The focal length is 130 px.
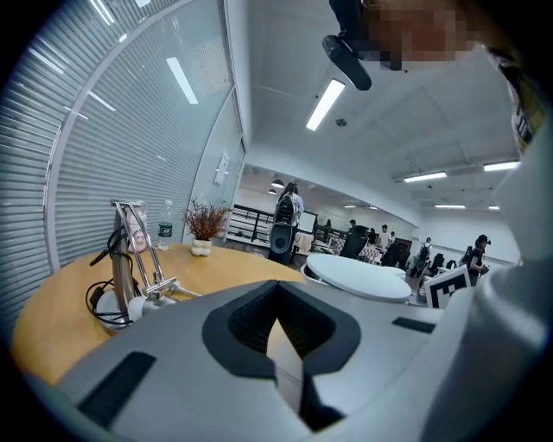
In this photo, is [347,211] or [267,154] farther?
[347,211]

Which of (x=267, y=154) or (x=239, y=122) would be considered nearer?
(x=239, y=122)

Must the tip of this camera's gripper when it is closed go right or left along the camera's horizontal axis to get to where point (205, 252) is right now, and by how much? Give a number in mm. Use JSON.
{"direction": "left", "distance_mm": 350}

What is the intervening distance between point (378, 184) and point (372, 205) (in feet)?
2.54

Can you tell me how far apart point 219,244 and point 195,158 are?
2.17 m

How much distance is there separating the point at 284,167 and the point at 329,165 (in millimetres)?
1348

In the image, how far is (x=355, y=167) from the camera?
3.59 meters

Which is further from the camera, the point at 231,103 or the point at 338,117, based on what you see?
the point at 338,117

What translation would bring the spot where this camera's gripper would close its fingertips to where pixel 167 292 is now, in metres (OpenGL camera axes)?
(-0.308, -0.148, -0.157)

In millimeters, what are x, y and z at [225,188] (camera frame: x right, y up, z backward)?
(-910, 541, -2184)

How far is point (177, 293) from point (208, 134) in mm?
1348

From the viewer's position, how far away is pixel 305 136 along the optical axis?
327.0cm

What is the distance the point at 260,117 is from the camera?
2.90 m

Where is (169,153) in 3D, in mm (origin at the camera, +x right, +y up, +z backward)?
(-698, 432, -658)

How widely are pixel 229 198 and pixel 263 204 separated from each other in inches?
88.52

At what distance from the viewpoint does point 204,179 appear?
4.276 feet

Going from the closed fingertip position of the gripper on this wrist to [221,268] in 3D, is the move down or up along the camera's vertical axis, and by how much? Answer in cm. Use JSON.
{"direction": "down", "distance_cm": 16.3}

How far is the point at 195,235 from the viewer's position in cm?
55.1

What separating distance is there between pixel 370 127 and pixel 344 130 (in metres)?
0.67

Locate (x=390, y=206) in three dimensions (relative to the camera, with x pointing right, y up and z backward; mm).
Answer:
(4206, 461, -3940)

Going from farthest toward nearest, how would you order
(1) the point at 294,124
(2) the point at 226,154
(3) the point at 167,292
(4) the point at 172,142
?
(1) the point at 294,124
(2) the point at 226,154
(4) the point at 172,142
(3) the point at 167,292

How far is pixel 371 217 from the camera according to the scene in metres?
4.69

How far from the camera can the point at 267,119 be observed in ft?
9.70

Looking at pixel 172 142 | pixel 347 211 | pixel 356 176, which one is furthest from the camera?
pixel 347 211

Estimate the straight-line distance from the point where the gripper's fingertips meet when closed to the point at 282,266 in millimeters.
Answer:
689

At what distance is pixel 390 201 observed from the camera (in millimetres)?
3930

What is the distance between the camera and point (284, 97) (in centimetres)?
220.5
